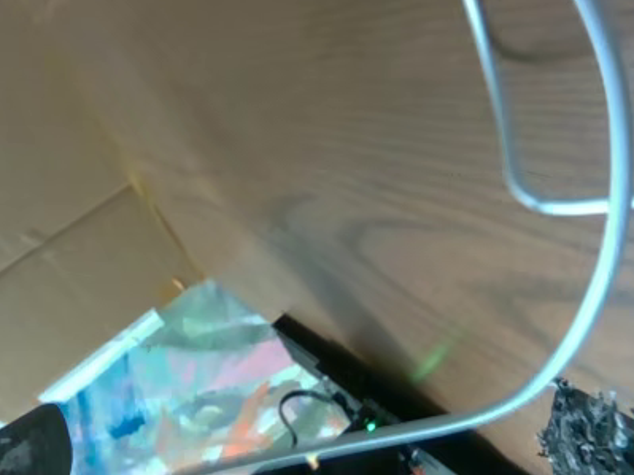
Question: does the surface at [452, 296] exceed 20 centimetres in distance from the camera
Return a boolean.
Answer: true

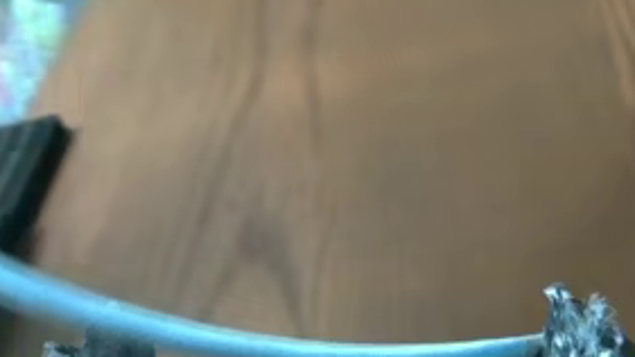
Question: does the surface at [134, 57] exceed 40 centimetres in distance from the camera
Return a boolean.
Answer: true

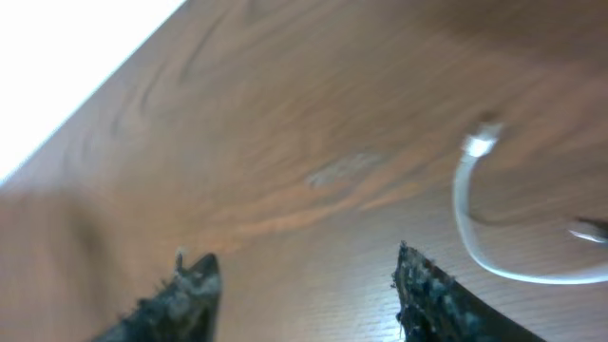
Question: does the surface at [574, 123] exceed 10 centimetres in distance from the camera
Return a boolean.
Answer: true

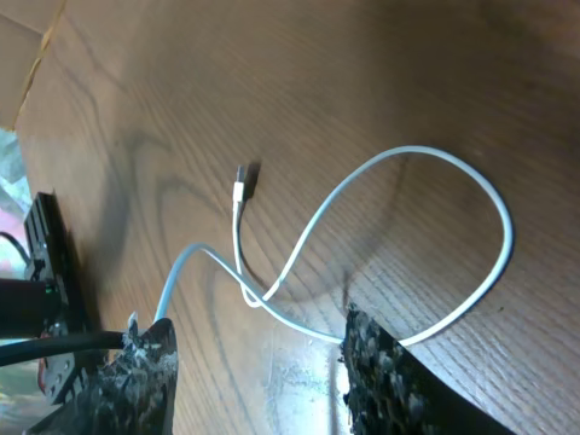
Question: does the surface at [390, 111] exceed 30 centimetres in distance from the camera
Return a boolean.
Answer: false

